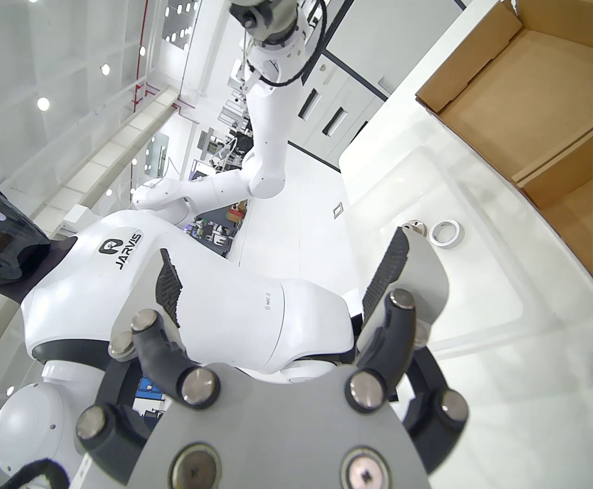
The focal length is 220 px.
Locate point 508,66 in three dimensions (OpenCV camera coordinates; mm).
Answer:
(399, -302, 347)

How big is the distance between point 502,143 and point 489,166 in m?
0.041

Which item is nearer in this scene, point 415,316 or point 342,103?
point 415,316

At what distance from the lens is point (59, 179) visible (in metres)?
4.133

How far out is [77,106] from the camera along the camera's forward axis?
3.925 m

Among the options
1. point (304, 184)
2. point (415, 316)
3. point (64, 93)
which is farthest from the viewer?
point (64, 93)

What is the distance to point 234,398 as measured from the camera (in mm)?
55

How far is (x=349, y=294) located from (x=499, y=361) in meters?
0.786

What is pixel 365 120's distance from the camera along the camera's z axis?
3.021 ft

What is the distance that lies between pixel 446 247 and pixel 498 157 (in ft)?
0.536

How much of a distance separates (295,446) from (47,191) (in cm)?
602.3

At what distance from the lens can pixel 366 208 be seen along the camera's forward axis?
510 mm

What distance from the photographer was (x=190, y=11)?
4.370 m

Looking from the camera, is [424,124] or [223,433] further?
[424,124]

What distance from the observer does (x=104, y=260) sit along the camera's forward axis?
13.32 inches

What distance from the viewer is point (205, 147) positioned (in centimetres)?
567.7

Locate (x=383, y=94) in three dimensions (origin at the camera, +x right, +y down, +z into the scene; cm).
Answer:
(38.3, -55.6, 84.6)
